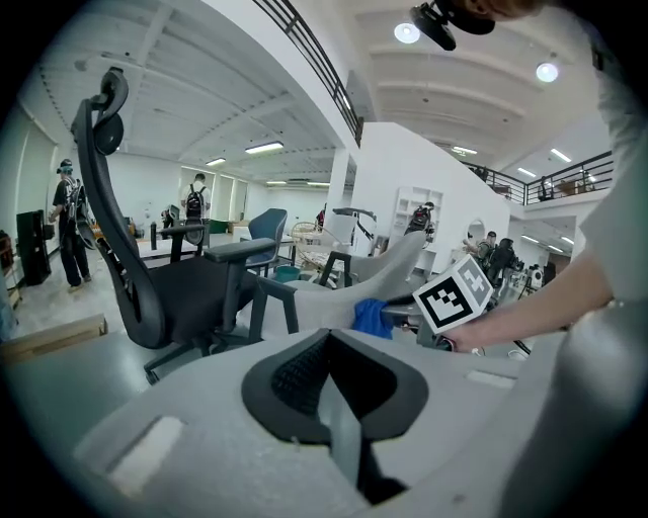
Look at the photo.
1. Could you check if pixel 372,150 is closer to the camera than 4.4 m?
Yes
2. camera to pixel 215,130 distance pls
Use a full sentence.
Measured from the camera, pixel 215,130 is 2.32 m away.
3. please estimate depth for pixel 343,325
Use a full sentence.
Pixel 343,325 sits 0.30 m from the camera.
